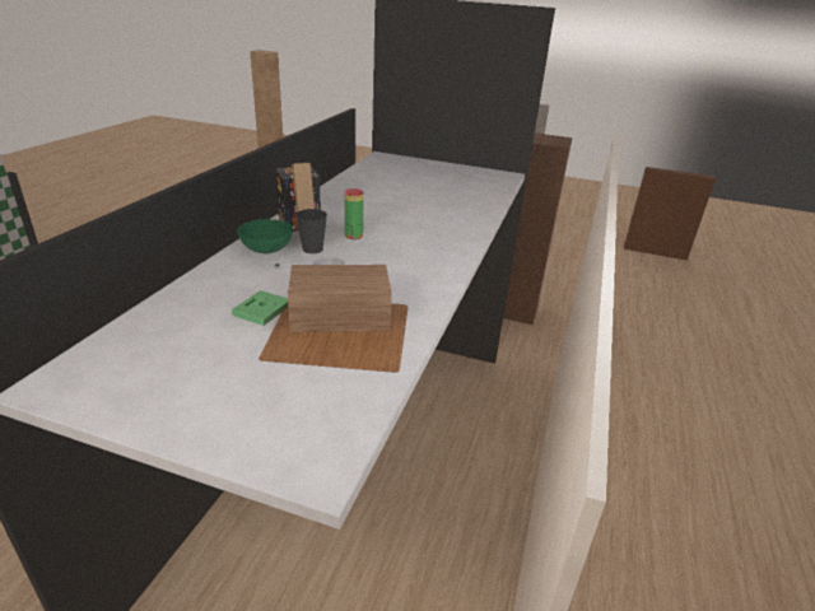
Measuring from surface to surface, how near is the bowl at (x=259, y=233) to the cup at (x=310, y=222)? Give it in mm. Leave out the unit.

16

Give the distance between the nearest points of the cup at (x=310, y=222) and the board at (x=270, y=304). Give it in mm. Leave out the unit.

240

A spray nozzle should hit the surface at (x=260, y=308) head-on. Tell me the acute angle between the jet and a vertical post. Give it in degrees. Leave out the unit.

3

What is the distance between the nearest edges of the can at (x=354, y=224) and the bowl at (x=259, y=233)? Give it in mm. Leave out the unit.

150

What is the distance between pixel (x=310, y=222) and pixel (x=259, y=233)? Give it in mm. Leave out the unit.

185

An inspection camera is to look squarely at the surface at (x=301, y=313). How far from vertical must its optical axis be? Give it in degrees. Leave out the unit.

90

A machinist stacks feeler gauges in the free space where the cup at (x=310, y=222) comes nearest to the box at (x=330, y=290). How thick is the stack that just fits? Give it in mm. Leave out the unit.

232

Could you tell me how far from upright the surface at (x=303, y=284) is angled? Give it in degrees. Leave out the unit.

90

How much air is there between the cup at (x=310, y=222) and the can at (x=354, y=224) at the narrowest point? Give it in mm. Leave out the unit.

75

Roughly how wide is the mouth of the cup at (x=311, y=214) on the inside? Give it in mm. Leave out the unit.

76

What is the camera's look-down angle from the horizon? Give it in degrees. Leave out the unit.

31

